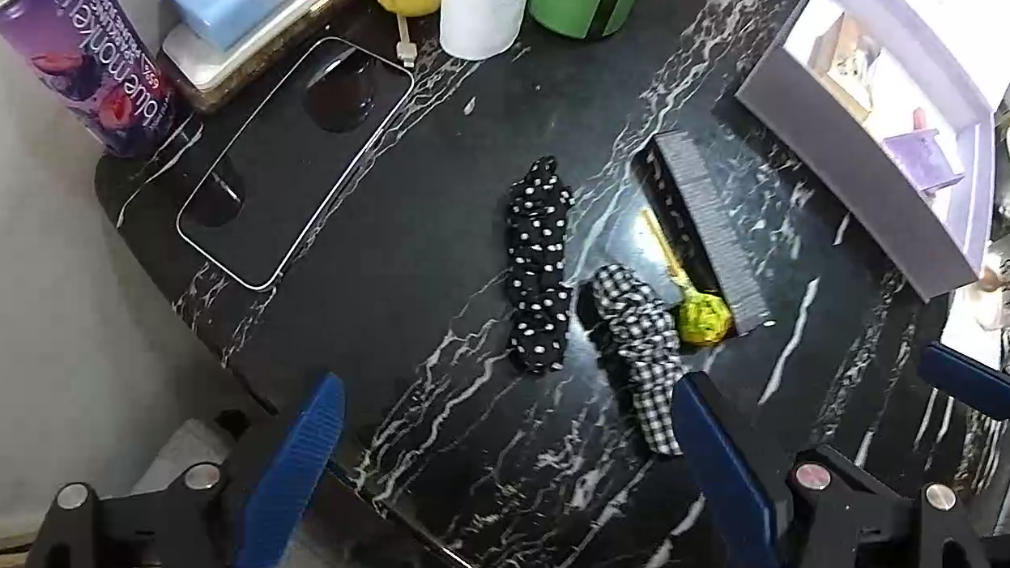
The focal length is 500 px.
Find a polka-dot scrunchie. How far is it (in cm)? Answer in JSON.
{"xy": [539, 258], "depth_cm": 22.4}
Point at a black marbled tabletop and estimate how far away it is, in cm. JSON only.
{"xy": [423, 194], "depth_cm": 25.0}
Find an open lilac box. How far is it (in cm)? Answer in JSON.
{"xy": [862, 170], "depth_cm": 25.7}
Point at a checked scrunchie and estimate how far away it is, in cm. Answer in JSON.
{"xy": [633, 339], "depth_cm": 21.5}
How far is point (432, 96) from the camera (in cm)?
26.8
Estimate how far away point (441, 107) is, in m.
0.267
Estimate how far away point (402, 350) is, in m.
0.224
